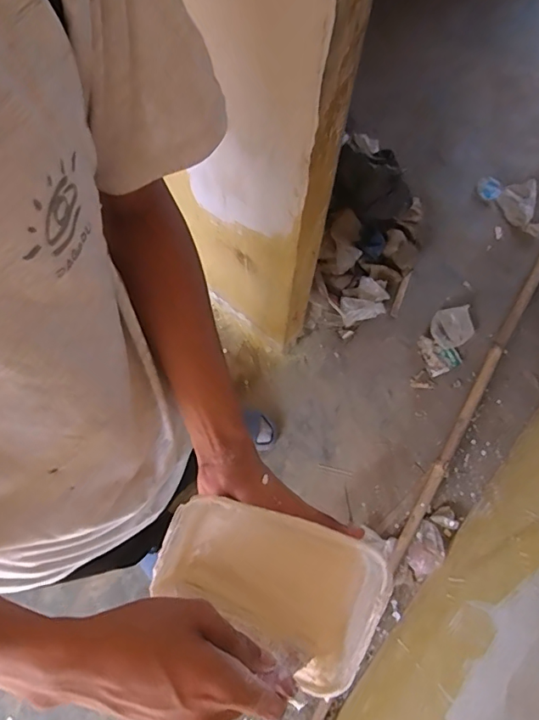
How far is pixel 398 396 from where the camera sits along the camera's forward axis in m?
1.48

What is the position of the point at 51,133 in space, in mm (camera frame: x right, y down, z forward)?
(-102, -106, 227)

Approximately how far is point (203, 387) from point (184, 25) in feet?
0.87

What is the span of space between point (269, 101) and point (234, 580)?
58.9cm

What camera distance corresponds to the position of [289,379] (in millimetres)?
1523

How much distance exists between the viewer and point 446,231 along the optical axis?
165.2 centimetres

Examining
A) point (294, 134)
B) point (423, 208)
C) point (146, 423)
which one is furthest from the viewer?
point (423, 208)

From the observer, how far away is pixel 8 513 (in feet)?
1.10

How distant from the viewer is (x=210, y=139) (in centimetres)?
36.3

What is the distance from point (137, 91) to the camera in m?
0.30

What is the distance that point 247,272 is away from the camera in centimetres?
119.6

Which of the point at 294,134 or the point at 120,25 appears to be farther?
the point at 294,134

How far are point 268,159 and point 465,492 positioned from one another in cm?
110.5

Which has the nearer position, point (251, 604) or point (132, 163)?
point (132, 163)

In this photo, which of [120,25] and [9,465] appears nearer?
[120,25]

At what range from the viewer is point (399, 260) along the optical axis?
1546mm

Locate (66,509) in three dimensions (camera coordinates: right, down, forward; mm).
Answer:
(-162, 119, 382)

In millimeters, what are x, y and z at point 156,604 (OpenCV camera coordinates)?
(-73, 158, 310)

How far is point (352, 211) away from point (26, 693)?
1.41 meters

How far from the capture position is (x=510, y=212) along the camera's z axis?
166.1 cm

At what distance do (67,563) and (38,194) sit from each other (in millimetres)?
377

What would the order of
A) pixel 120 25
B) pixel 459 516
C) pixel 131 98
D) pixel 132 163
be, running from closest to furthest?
pixel 120 25, pixel 131 98, pixel 132 163, pixel 459 516

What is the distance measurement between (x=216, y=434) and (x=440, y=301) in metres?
1.34
